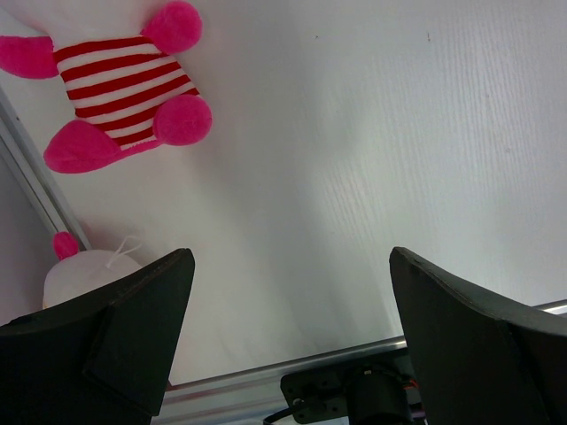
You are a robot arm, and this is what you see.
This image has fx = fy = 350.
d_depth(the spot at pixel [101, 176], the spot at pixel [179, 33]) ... 9 centimetres.
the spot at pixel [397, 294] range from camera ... 14 centimetres.
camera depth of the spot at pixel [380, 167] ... 30 centimetres.
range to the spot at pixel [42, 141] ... 31 centimetres.
